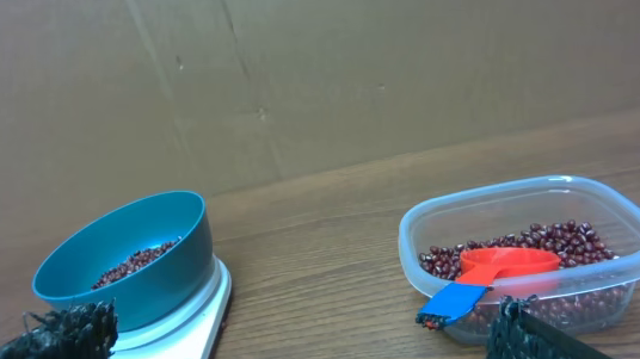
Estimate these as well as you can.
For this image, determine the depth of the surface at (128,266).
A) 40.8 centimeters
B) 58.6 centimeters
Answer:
A)
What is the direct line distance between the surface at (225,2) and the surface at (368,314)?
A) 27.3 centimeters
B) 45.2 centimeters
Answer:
B)
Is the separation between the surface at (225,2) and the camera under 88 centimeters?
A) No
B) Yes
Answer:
B)
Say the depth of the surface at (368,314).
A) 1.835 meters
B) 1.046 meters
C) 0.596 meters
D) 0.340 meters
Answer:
D)
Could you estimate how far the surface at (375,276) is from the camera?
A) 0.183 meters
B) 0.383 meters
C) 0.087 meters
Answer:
B)
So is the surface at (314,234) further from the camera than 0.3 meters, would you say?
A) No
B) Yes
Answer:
B)
